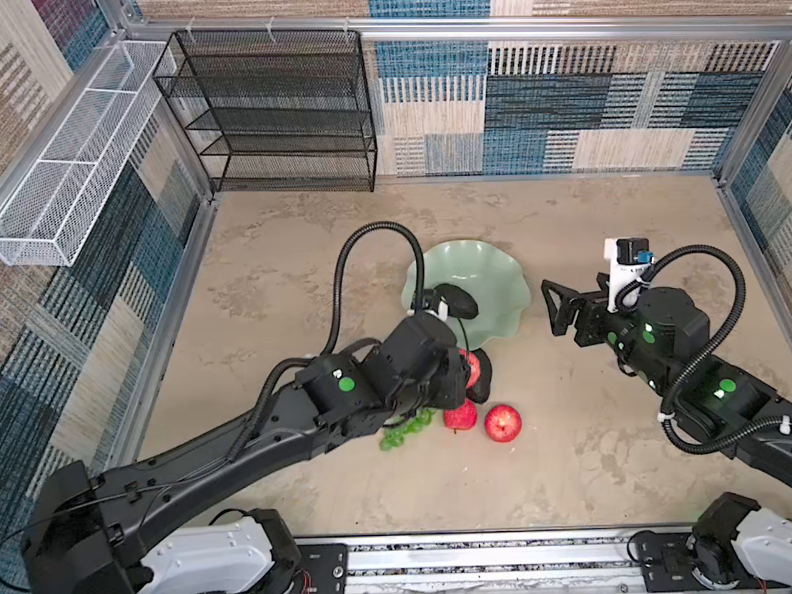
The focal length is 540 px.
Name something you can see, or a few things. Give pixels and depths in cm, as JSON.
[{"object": "aluminium horizontal frame bar", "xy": [563, 25], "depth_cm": 96.8}, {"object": "black wire shelf rack", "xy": [265, 111], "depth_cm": 113.0}]
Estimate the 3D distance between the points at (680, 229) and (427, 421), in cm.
66.5
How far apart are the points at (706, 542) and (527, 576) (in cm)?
24.3
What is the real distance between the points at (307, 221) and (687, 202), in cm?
83.1
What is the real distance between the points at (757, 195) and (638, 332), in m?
0.76
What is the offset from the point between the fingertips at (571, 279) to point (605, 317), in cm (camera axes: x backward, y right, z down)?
9.7, 2.0, 3.9
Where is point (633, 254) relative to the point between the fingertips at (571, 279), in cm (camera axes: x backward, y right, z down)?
12.7, 4.5, -4.1
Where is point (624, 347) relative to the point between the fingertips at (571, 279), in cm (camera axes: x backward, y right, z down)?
12.7, 3.4, 6.9
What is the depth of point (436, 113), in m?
1.14
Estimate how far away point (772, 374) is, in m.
0.93
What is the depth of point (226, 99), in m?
1.11
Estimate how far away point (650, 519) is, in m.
0.80
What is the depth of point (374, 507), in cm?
80.4
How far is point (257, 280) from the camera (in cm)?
107.1
